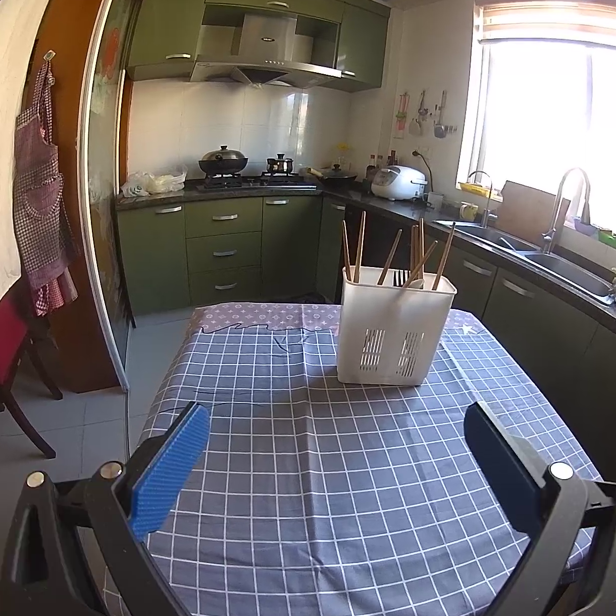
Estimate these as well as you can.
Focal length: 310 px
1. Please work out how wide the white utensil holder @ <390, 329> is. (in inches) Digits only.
5.4
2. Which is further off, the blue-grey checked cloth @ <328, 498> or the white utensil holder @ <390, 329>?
white utensil holder
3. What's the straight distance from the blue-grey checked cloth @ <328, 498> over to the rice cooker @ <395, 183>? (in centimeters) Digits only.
171.0
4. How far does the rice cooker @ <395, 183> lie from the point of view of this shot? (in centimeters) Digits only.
164.8
